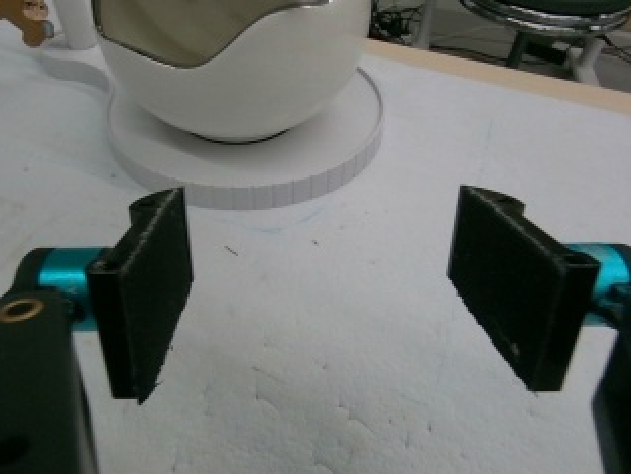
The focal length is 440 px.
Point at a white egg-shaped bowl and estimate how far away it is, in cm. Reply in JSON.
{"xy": [242, 95], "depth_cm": 19.1}
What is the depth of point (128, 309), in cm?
7.7
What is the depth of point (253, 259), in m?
0.201
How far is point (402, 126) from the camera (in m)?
0.277
